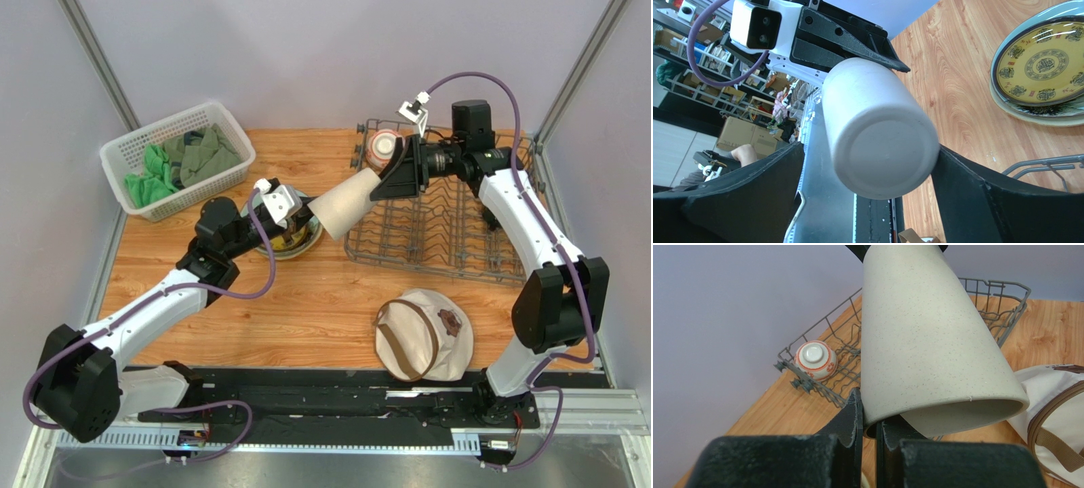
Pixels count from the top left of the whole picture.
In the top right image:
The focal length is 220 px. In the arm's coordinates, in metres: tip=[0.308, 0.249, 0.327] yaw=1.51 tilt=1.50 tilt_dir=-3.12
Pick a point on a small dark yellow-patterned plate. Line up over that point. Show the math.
Small dark yellow-patterned plate: at (1045, 63)
Going straight down, the gripper lands at: (1008, 210)
Offset right in the picture ≈ 0.130 m
Offset up in the picture ≈ 0.203 m
Picture right, in the arm's axes = (cos(yaw), sin(yaw)) = (cos(1.51), sin(1.51)) = (0.061, 0.998)
Picture up, in the arm's axes = (-sin(yaw), cos(yaw)) = (-0.998, 0.061)
Move = offset right × picture right + offset up × picture up = 0.130 × (0.061, 0.998) + 0.203 × (-0.998, 0.061) = (-0.195, 0.142) m
New position = tip + move = (0.308, 0.249) + (-0.195, 0.142) = (0.113, 0.391) m
Length of the move = √((-0.195)² + 0.142²) = 0.241 m
Lined up before moving (within 0.02 m)? 0.241 ≥ 0.02, so no
